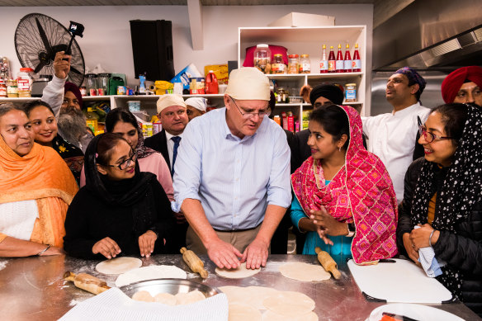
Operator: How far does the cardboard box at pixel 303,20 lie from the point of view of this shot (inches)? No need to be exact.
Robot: It's about 146 inches away.
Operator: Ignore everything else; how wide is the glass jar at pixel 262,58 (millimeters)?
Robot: Maybe 137 millimeters.
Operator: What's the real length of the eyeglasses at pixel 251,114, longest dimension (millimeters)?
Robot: around 155 millimeters
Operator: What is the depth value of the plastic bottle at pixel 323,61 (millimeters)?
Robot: It's roughly 3761 millimeters from the lens.
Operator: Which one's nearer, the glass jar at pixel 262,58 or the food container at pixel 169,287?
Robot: The food container is closer.
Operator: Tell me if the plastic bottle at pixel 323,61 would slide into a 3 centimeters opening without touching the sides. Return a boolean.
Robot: false
